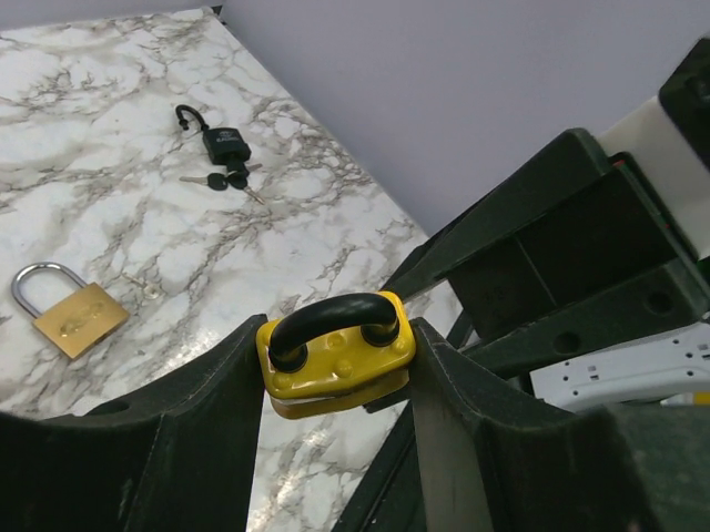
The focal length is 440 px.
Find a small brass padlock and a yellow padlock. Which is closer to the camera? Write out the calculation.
Small brass padlock: pixel (72, 317), depth ~ 41.2 cm
Yellow padlock: pixel (336, 357), depth ~ 11.7 cm
Compare the depths: 11.7 < 41.2
Closer to the camera: yellow padlock
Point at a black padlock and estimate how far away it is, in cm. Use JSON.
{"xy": [222, 142], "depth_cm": 60.8}
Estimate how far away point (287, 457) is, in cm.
47.3
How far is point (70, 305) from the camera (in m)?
0.417
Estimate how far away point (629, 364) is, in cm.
46.2
